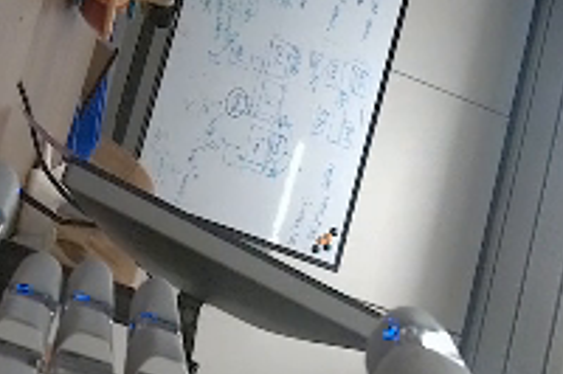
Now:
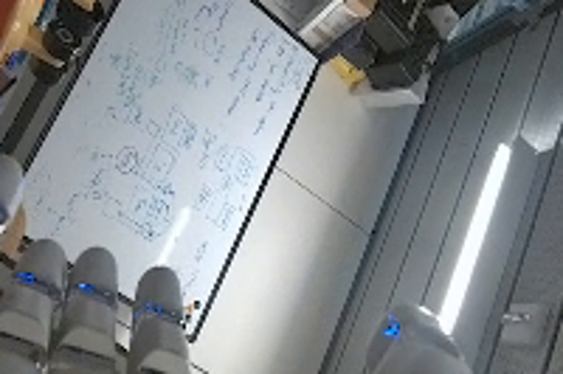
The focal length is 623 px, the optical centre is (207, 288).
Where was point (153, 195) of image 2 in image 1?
[269, 131]
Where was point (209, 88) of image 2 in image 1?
[307, 5]
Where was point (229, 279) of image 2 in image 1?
[362, 198]
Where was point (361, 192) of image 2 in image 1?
[491, 73]
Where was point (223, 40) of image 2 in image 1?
out of view
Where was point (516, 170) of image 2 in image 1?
out of view
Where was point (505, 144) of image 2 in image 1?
out of view
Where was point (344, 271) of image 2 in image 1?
[485, 163]
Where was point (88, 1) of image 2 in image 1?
out of view
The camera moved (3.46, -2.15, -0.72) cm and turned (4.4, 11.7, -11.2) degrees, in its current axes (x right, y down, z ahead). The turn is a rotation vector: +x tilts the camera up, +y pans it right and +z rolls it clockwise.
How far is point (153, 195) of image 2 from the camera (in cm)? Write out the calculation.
Same point in image 1: (269, 131)
Lens distortion: small, but non-square pixels can throw off triangulation
Estimated depth ≈ 204.0 cm
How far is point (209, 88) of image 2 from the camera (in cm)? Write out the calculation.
Same point in image 1: (307, 5)
Lens distortion: small, but non-square pixels can throw off triangulation
Estimated depth ≈ 205.4 cm
